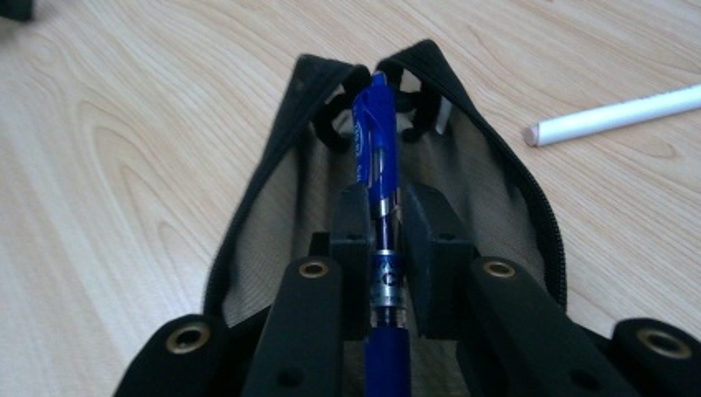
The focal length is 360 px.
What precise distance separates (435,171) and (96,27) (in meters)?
0.275

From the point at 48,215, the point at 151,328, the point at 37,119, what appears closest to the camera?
the point at 151,328

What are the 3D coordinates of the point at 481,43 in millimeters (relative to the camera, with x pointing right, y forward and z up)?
(85, 231, 100)

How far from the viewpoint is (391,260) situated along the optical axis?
9.4 centimetres

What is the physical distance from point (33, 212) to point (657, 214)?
0.329m

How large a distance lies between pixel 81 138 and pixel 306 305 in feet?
0.767

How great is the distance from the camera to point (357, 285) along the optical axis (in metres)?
0.077

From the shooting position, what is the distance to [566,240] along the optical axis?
17.1cm

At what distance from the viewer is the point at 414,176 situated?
0.632 feet

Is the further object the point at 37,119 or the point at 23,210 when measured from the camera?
the point at 37,119

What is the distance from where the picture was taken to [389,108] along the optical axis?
122 millimetres

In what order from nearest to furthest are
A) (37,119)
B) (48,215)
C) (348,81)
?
(348,81), (48,215), (37,119)

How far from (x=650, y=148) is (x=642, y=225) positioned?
0.047m

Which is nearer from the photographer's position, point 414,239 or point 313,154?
point 414,239

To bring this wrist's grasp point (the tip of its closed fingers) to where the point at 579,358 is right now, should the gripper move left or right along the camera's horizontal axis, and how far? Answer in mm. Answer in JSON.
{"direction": "right", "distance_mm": 23}

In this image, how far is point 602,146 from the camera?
0.192m

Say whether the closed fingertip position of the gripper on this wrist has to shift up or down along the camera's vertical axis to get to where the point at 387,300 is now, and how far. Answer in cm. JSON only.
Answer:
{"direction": "down", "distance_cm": 1.9}

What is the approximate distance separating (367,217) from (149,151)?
181 mm

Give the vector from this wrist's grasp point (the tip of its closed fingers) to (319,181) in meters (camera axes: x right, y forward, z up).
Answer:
(-0.025, 0.083, 0.016)

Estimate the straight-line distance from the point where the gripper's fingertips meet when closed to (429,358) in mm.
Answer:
76

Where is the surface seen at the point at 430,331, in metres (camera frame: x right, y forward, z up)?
(0.018, 0.078, -0.029)

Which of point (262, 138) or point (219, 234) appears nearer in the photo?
point (219, 234)

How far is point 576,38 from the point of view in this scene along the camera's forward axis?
0.745ft

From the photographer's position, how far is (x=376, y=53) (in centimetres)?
23.4

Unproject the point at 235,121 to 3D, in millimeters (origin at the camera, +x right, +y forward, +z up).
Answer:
(-70, 219, 47)

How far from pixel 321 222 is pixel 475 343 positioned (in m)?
0.123

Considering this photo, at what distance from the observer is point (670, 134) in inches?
7.54
